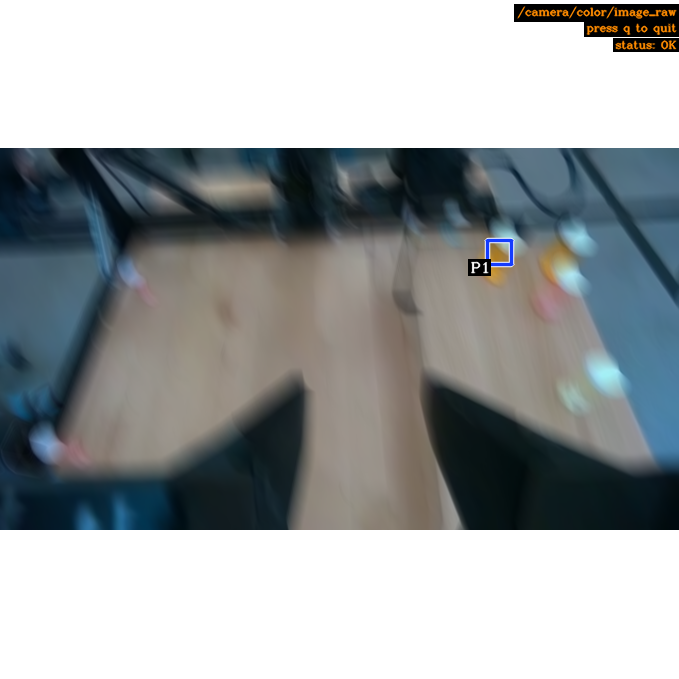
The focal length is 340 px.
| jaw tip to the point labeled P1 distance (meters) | 0.347 |
